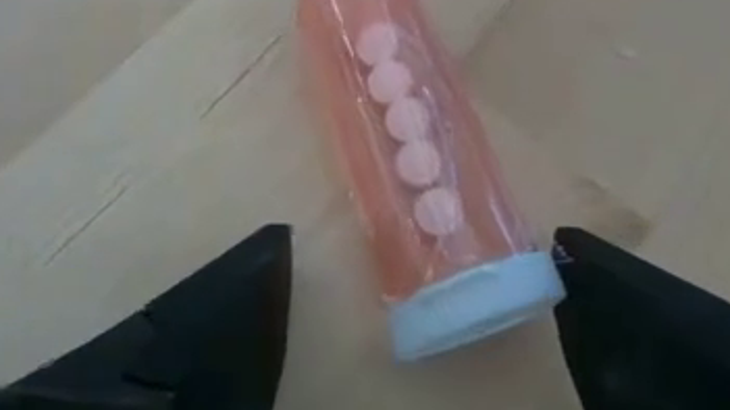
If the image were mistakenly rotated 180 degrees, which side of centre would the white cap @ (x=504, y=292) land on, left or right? left
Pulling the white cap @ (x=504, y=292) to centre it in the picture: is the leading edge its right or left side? left
